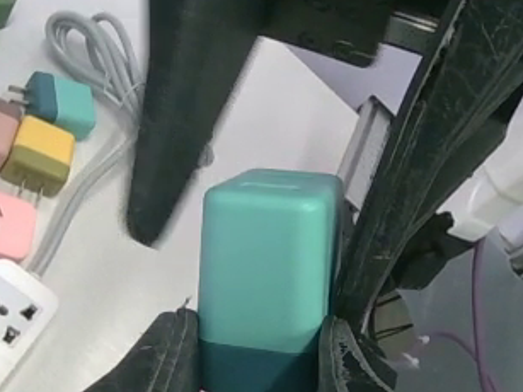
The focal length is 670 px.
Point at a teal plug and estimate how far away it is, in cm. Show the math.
Location: (268, 220)
Endpoints: (199, 281), (330, 291)
Size in the image = √((330 - 199)² + (291 - 281)²) = 131 px
Real size ≈ 2.6 cm
Distance = focal length · real size / size in the image = 670 · 2.6 / 131 = 13.3 cm
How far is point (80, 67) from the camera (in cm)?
53.2
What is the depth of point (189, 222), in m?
0.56
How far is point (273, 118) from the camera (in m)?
0.70
